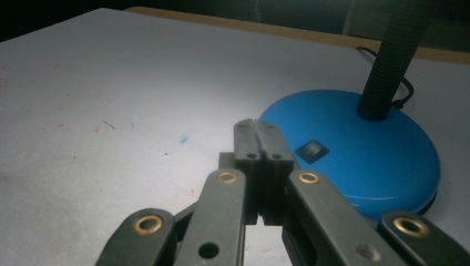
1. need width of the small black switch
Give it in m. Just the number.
0.014
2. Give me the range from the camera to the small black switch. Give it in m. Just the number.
0.175
